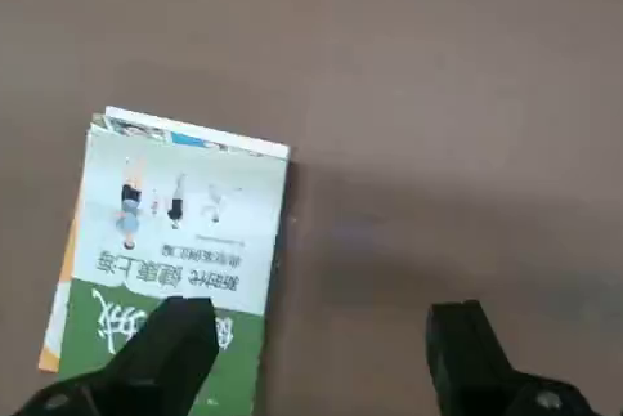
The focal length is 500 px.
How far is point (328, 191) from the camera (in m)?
0.430
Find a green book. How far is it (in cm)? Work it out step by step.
Pixel: (179, 210)
Edges: (74, 253), (269, 280)
Size in pixels = √((269 - 74)² + (280 - 253)²) = 197 px
Physical size ≈ 17.4 cm
Distance = focal length × physical size / size in pixels = 500 × 17.4 / 197 = 44.2 cm
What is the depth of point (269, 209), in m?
0.407
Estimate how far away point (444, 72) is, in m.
0.417
